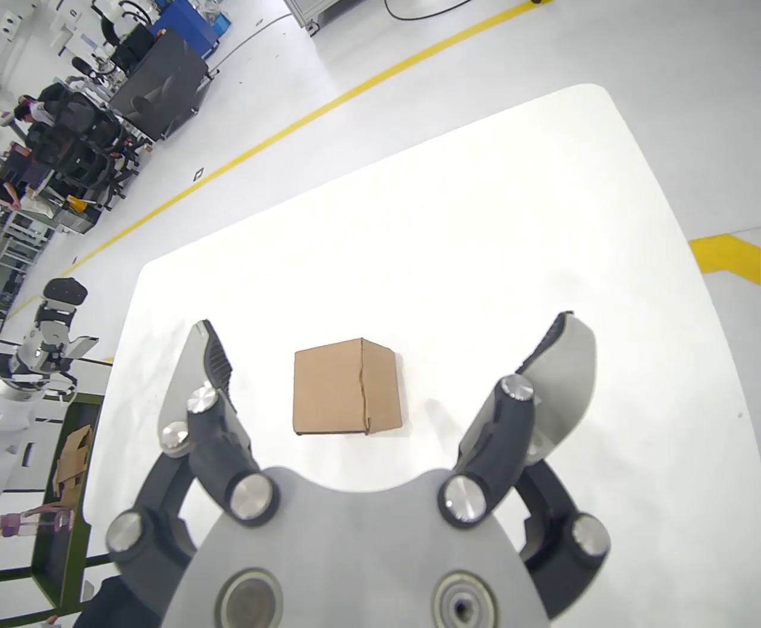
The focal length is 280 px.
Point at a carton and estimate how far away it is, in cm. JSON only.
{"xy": [345, 393], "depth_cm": 26.0}
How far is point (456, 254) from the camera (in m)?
0.34
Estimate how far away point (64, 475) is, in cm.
82.3
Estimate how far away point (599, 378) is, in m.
0.23
